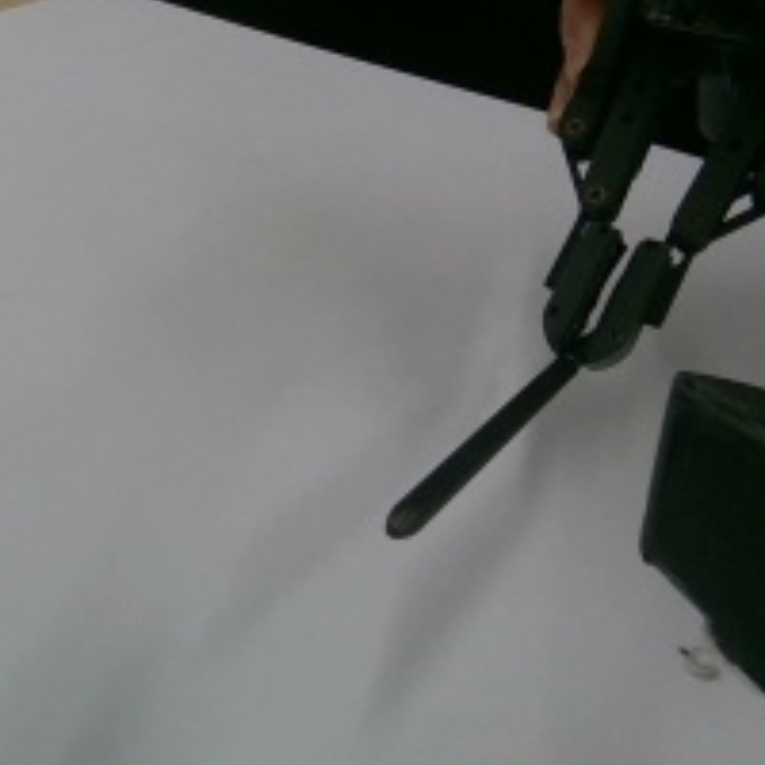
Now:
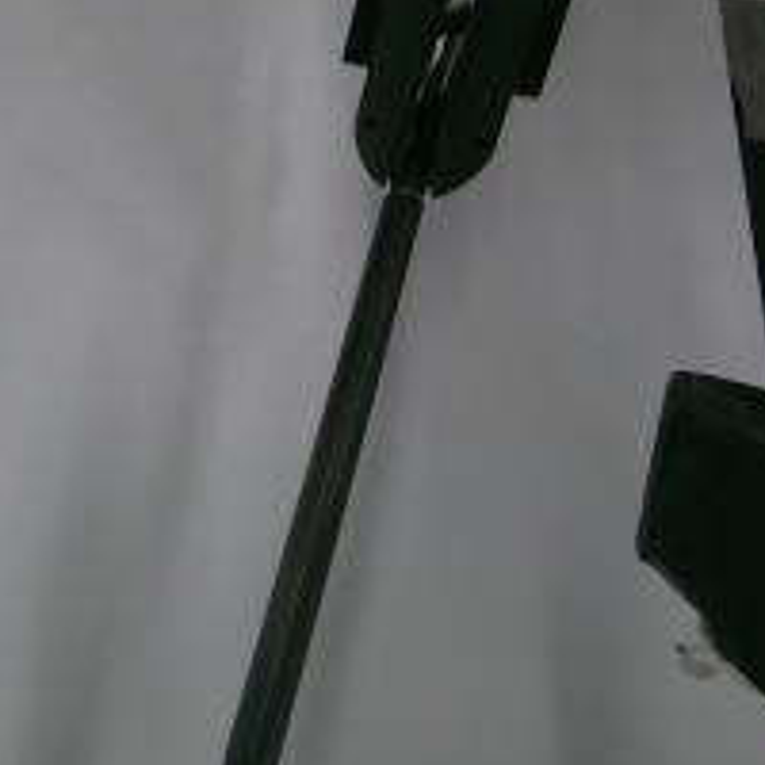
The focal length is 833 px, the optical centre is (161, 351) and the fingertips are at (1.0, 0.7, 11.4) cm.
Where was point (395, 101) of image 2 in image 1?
[571, 299]
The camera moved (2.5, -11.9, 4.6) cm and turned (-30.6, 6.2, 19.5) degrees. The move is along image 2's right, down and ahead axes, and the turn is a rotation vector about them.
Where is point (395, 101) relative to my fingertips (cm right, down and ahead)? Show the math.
Same point in image 1: (571, 299)
Lens distortion: small
With the camera's turn undone = (571, 299) rotated by (30.6, -6.2, -19.5) degrees = (417, -351)
Parallax in y = -351 − 101 = -452 px
Pixels from centre = -351 − 351 = -702 px
Depth = (focal length × move down − pixels from centre × move ahead) ÷ parallax = (833 × (-11.9) − (-702) × 4.6) ÷ (-452) = (-9912.7 − (-3229.2)) ÷ (-452) = -6683.5 ÷ (-452) = 14.8 cm
Right of the camera = (x − centre x) × depth ÷ focal length = (395 − 161) × 14.8 ÷ 833 = 4.2 cm
Down from the camera = (y − centre y) × depth ÷ focal length = (101 − 351) × 14.8 ÷ 833 = -4.4 cm
Offset = (right, down, depth) − fingertips = (4.2, -4.4, 14.8) − (1.0, 0.7, 11.4) = (3.2, -5.1, 3.4) cm
Between the fingers? no
